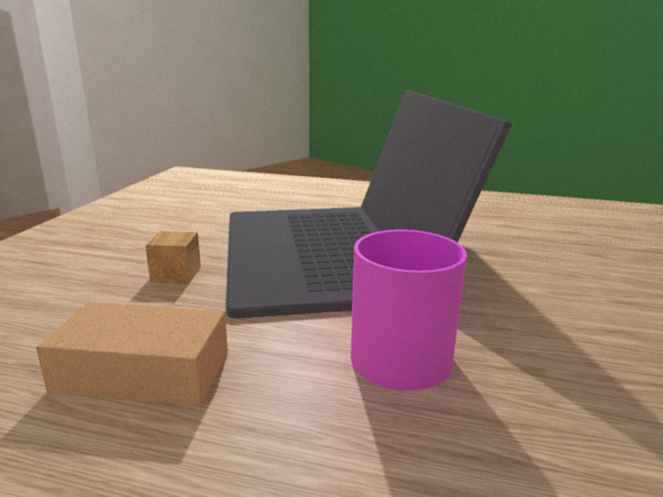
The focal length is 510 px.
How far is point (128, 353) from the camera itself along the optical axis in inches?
15.26

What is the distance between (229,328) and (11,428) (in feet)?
0.640

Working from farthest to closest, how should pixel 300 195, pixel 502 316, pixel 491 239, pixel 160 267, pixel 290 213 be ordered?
pixel 300 195 > pixel 290 213 > pixel 491 239 > pixel 160 267 > pixel 502 316

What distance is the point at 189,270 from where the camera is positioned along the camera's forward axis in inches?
23.38

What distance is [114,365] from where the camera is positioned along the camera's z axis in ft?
1.288

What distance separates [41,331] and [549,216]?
74.1 centimetres

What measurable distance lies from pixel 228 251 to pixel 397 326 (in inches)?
13.76

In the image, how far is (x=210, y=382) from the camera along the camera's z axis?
0.422m

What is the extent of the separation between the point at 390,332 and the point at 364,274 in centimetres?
5.0

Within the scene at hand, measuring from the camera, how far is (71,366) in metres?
0.397

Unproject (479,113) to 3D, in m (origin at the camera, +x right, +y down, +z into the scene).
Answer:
(0.157, -0.142, 0.543)

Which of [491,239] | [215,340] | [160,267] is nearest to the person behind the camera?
[215,340]

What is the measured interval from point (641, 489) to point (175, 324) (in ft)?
1.170

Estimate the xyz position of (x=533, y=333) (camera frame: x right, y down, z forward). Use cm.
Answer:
(19.9, 8.4, 50.7)

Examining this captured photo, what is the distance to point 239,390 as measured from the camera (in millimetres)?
418

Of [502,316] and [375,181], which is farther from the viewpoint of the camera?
[375,181]

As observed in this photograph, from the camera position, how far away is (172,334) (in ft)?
1.356

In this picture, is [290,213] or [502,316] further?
[290,213]

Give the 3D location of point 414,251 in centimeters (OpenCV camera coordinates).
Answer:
(7.6, 0.3, 46.8)

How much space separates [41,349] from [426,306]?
29.8 centimetres

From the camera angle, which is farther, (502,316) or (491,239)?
(491,239)

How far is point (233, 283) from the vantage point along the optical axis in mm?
571

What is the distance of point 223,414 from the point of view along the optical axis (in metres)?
0.391
